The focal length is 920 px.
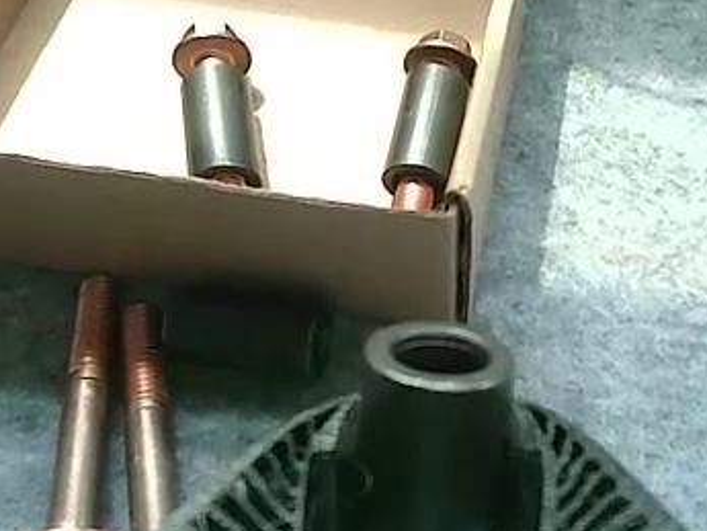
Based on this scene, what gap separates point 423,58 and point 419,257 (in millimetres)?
76

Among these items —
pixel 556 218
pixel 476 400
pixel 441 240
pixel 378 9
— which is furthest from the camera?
pixel 378 9

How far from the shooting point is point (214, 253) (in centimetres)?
21.1

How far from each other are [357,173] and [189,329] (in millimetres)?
63

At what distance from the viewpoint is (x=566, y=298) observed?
222mm

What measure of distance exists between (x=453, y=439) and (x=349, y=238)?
0.296 feet

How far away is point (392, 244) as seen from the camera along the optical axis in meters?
0.191

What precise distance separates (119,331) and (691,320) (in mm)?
135

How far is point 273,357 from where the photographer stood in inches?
8.28

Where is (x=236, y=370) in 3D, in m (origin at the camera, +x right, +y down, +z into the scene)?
(-0.026, 0.024, 0.218)

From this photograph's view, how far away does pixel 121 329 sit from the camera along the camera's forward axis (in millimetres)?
224

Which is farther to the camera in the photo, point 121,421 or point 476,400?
point 121,421

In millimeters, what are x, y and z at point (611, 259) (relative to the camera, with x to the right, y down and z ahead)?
(65, -1, 227)

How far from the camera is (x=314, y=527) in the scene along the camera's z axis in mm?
108

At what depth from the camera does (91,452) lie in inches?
8.02

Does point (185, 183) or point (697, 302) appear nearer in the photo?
point (185, 183)

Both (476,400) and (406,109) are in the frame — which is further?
(406,109)

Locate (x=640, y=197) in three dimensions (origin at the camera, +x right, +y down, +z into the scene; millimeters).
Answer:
(75, -18, 236)

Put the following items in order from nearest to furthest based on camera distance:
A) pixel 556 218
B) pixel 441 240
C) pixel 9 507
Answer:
pixel 441 240 < pixel 9 507 < pixel 556 218

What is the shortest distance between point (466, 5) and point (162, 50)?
90 millimetres

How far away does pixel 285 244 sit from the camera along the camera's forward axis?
7.92 inches

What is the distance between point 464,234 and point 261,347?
0.177 feet

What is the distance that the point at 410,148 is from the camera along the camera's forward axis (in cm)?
22.8
